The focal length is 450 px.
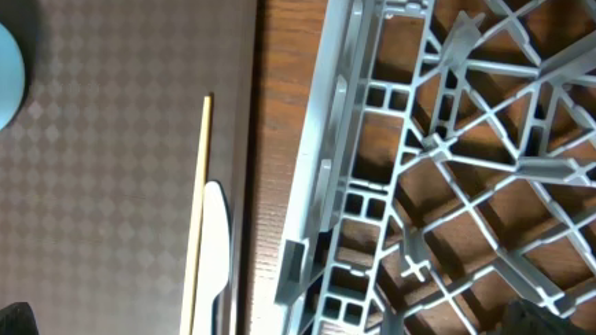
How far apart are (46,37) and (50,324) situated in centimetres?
32.8

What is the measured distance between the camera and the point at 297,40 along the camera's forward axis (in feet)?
0.977

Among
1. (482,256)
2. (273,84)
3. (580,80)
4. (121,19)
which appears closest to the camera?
(580,80)

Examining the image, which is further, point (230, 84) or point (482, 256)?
point (230, 84)

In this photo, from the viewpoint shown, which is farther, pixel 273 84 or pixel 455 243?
pixel 273 84

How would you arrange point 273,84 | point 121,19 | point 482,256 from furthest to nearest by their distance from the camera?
point 121,19 > point 273,84 > point 482,256

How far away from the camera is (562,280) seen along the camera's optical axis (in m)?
0.264

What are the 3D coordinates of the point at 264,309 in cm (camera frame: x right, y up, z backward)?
(-2.4, -9.8, -30.5)

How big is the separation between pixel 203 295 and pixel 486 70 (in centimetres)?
23.1

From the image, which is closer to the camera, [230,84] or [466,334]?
[466,334]

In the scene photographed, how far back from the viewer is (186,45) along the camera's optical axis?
313 millimetres

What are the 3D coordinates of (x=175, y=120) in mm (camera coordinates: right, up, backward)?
(-88, 34, -316)

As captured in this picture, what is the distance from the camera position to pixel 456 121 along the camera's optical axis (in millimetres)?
267

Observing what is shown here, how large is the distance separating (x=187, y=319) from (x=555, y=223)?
0.245m

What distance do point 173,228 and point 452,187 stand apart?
19.0 centimetres

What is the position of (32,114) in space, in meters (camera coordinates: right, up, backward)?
(-0.213, 0.042, -0.344)

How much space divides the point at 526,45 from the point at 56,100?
1.072 feet

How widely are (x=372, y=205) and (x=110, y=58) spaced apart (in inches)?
8.66

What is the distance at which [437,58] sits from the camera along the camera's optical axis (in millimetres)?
262

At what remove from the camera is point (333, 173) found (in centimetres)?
23.6

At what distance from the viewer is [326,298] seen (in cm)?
28.2

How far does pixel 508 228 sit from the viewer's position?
0.270m

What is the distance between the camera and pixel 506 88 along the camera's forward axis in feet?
0.864
